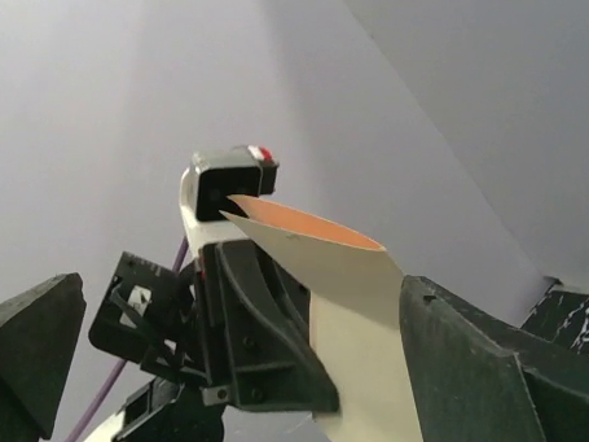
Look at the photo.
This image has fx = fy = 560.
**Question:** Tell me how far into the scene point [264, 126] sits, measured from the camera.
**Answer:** The distance from the camera to point [264, 126] is 81.9 centimeters.

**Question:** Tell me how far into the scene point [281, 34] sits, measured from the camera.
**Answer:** The distance from the camera to point [281, 34] is 82.9 centimeters.

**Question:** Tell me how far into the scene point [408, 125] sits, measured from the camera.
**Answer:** The distance from the camera to point [408, 125] is 90.6 centimeters.

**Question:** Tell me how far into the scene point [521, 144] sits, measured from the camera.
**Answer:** The distance from the camera to point [521, 144] is 81.8 centimeters.

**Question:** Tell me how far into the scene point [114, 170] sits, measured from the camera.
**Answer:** The distance from the camera to point [114, 170] is 74.4 centimeters.

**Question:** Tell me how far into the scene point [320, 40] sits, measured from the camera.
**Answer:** The distance from the camera to point [320, 40] is 85.1 centimeters.

